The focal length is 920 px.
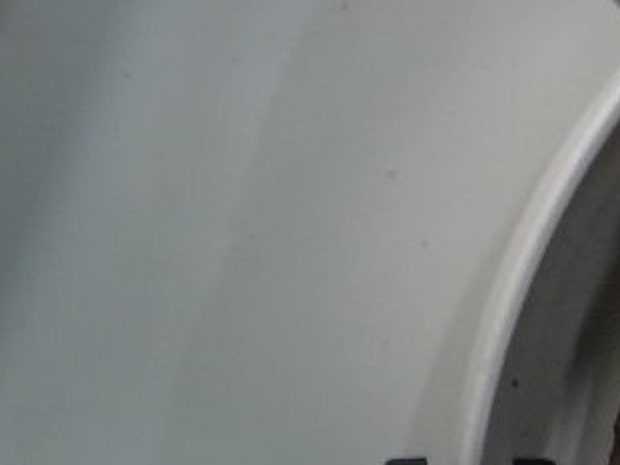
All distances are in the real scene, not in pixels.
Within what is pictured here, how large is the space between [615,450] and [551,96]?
0.204 feet

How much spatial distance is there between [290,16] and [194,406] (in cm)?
6.5

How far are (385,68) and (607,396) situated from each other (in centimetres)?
7.2

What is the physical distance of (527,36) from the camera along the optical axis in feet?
0.523

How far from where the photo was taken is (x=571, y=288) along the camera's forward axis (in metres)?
0.153

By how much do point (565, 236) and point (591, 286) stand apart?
0.013 metres

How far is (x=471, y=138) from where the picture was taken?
0.526 ft

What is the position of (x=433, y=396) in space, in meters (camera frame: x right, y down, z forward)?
(0.023, 0.030, 0.170)

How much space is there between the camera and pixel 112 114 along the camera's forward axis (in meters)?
0.140

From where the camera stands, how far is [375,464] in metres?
0.169

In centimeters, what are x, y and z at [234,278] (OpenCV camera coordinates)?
(-1.2, 0.7, 15.2)

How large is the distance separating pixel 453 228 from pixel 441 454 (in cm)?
4.3

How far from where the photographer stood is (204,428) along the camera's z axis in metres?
0.156

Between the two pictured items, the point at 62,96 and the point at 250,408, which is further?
the point at 250,408

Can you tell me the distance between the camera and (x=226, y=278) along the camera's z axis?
0.497 feet

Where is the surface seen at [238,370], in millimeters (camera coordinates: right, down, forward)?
(-12, 23, 156)

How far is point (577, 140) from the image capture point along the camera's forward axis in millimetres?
152

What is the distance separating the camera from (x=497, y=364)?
0.491 ft

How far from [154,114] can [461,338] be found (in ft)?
0.227

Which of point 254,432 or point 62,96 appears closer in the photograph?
point 62,96

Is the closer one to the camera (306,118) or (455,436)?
(306,118)
